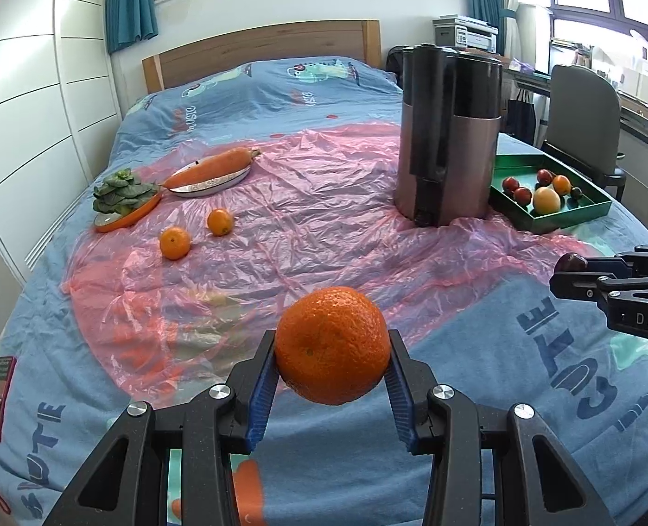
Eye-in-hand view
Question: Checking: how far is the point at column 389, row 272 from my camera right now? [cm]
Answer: about 29.0 centimeters

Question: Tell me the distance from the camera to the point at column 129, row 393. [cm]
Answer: about 19.7 centimeters

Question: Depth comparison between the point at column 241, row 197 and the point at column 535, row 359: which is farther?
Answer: the point at column 241, row 197

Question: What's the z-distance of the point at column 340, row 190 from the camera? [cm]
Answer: about 42.0 centimeters

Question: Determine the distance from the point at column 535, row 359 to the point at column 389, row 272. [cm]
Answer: about 17.3 centimeters

